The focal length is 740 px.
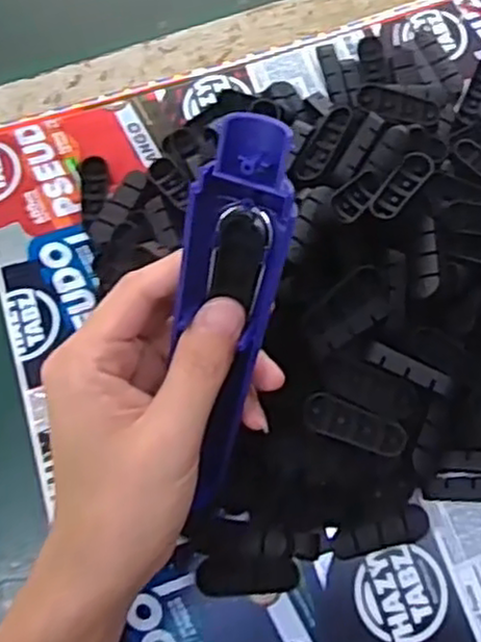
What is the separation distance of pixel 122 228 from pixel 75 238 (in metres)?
0.044

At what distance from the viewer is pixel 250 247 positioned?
0.289 meters

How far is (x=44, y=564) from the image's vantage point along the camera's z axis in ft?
1.006

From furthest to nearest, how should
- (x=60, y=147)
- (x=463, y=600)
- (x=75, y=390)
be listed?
(x=60, y=147) > (x=463, y=600) > (x=75, y=390)

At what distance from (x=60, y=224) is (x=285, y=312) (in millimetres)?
157

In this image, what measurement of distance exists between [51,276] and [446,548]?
255mm

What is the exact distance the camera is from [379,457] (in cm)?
35.5

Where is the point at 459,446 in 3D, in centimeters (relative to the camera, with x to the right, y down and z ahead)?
(10.7, 6.0, 36.6)

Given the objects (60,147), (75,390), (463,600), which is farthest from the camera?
(60,147)

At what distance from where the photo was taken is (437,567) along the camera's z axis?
37.3 centimetres

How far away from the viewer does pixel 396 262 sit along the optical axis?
1.243ft

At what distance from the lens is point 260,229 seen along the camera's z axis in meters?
0.283

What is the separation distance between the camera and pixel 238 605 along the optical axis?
0.376 meters

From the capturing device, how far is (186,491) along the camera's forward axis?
30.1 cm

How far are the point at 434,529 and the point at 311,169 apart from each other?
195mm

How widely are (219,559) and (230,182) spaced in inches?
7.61

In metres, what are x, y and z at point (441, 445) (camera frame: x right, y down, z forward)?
(0.098, 0.059, 0.365)

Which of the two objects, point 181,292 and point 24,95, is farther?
point 24,95

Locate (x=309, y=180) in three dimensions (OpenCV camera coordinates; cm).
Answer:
(3.7, -7.7, 39.4)

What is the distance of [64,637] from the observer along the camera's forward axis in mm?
303

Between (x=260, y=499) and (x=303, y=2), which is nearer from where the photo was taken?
(x=260, y=499)

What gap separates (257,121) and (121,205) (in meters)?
0.179
